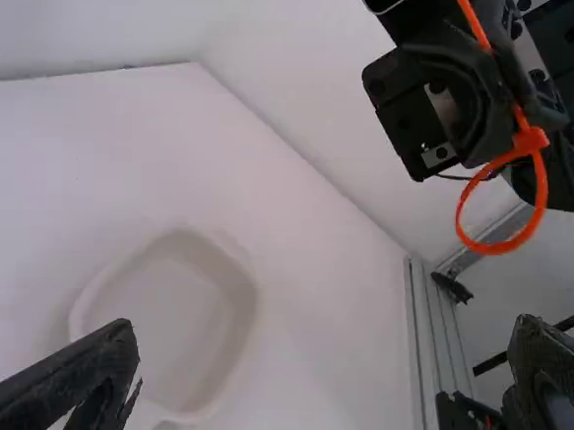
**Question:** Measure the sideways offset of the shallow white dish at pixel <188, 297> from the jaws.
1: 14.2 centimetres left
2: 14.2 centimetres right
**Answer:** 1

**Question:** If I'm looking through this camera, how far away is the shallow white dish at pixel <188, 297>?
1: 40.3 centimetres
2: 72.4 centimetres
3: 12.5 centimetres
4: 22.5 centimetres
**Answer:** 1

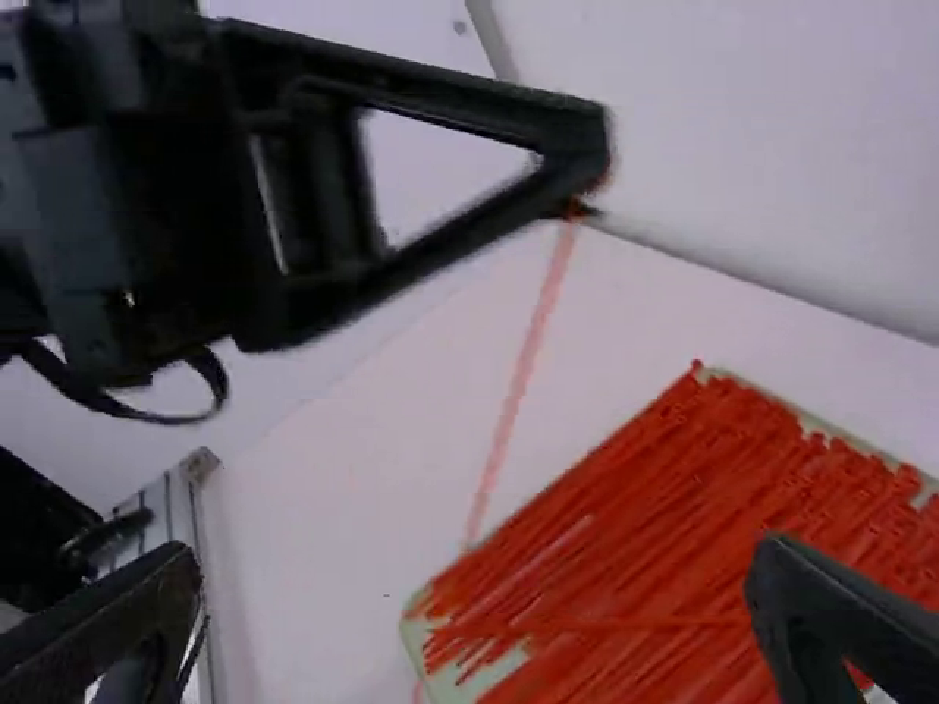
**Question:** Measure the sideways offset of the strap at pixel <37, 355> from the jaws.
1: 10.9 centimetres left
2: 10.9 centimetres right
**Answer:** 1

**Question:** If I'm looking through this camera, how far away is the strap at pixel <37, 355>?
1: 27.4 centimetres
2: 52.9 centimetres
3: 14.2 centimetres
4: 102.3 centimetres
**Answer:** 3

